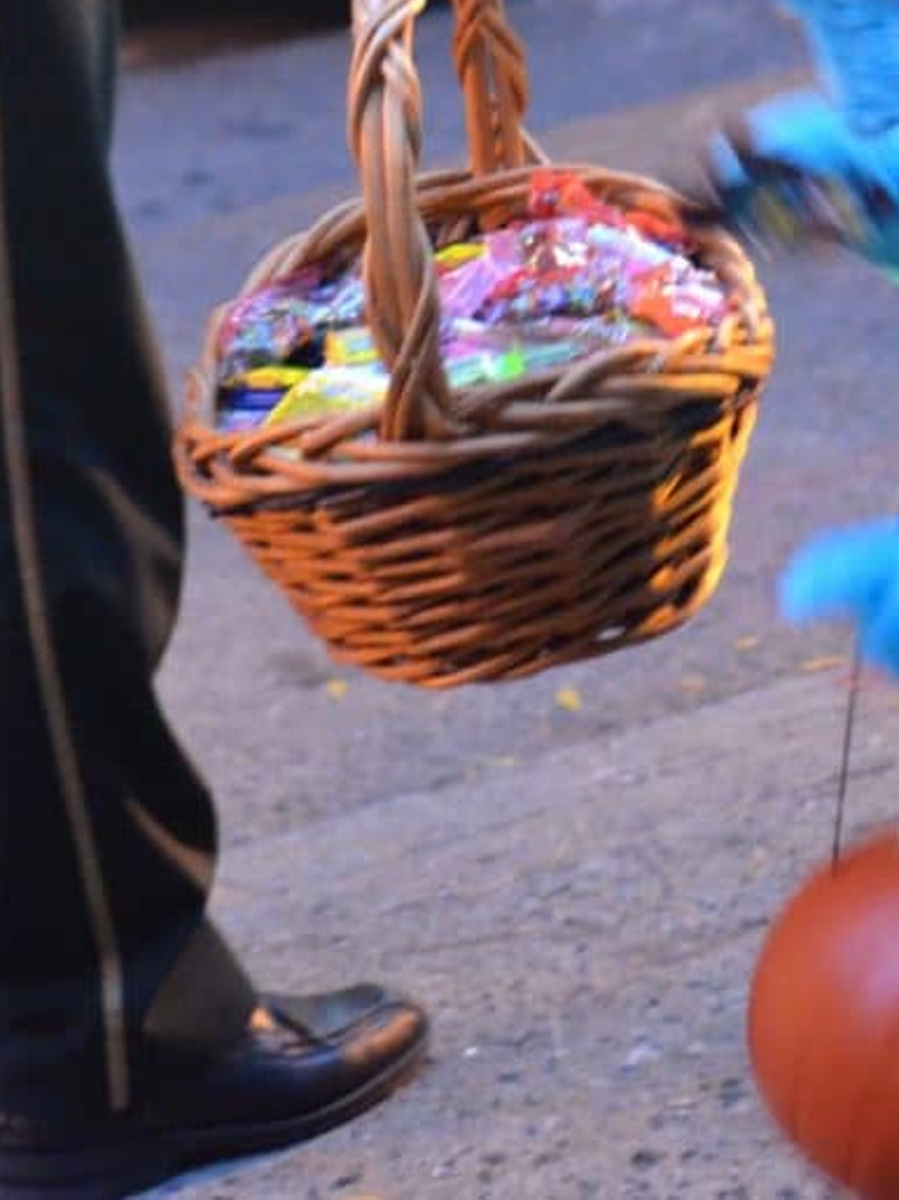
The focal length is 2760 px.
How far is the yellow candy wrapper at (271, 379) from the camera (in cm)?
239.5
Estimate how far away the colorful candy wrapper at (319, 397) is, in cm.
228.6
